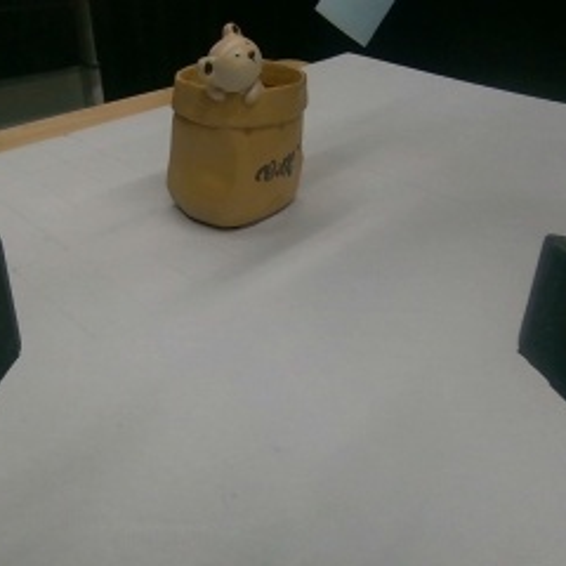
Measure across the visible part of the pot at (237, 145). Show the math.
Actual size: about 7.4 cm
Opposite edges: (170, 139), (299, 148)
Size in the image = sqrt((299 - 170)^2 + (148 - 139)^2) = 129 px
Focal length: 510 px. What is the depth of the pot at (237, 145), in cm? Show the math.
Distance from the camera = focal length * actual size / size in the image = 510 * 7.4 / 129 = 29.3 cm
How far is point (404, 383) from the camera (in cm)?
20.7
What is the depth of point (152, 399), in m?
0.20
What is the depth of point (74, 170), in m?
0.36
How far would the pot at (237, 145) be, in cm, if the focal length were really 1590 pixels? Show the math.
Distance from the camera = focal length * actual size / size in the image = 1590 * 7.4 / 129 = 91.2 cm
